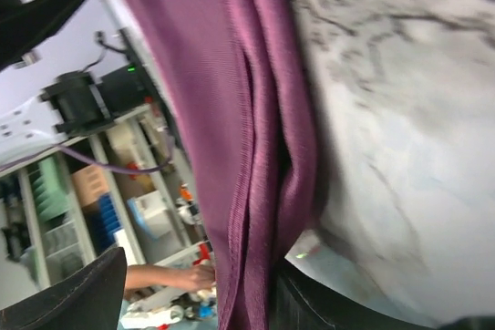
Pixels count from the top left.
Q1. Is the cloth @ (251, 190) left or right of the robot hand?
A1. Right

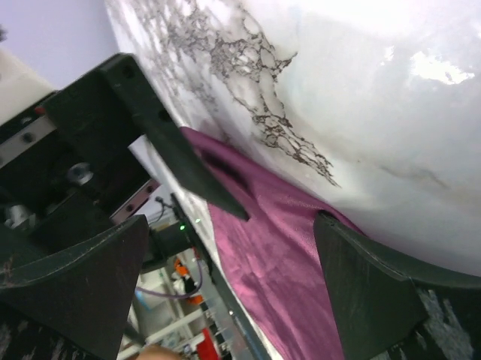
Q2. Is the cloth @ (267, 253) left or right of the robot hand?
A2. Right

